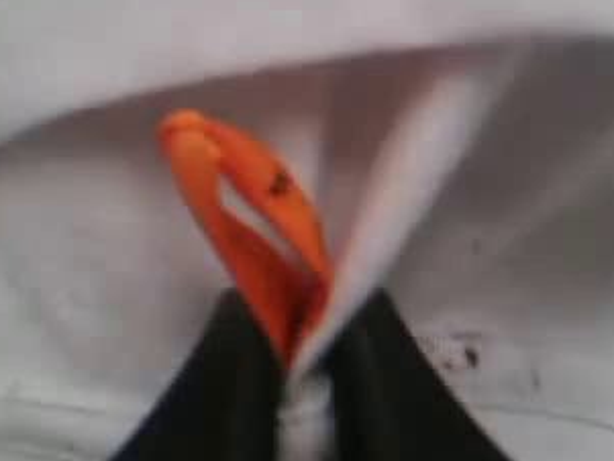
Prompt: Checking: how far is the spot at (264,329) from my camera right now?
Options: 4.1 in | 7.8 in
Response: 4.1 in

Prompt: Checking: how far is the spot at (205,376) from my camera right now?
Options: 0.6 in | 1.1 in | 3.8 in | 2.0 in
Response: 3.8 in

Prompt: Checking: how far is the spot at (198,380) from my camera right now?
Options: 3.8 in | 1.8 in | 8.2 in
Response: 3.8 in

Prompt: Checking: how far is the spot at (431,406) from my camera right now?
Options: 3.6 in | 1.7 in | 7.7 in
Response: 3.6 in

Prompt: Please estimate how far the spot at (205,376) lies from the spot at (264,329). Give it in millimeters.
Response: 10 mm.

